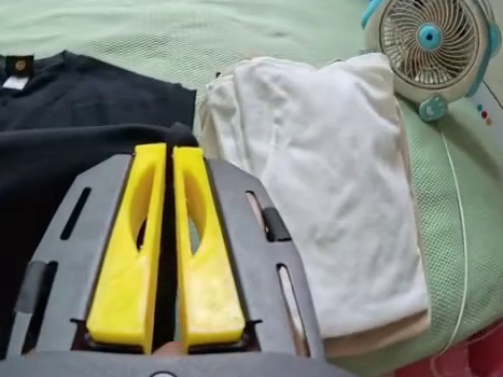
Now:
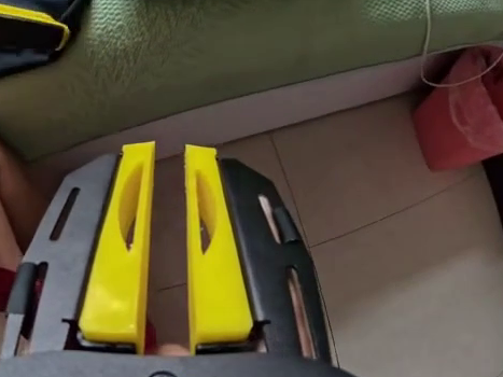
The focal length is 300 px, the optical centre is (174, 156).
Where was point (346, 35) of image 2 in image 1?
[382, 369]
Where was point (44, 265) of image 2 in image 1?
on the gripper
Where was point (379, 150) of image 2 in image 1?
hidden
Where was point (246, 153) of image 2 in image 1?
hidden
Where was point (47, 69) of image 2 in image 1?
out of view
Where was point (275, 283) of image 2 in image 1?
on the gripper
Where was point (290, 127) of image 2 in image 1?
hidden
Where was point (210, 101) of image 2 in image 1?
out of view
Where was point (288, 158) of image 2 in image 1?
hidden
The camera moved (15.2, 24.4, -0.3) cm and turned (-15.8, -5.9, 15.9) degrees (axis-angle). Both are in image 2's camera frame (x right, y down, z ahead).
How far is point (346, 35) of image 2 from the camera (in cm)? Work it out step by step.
Match in image 1: (382, 369)
Lens distortion: too large to triangulate
Depth ≈ 29.3 cm
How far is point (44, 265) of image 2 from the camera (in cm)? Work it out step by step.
Match in image 1: it moves with the camera, so can't triangulate
Depth ≈ 7.3 cm
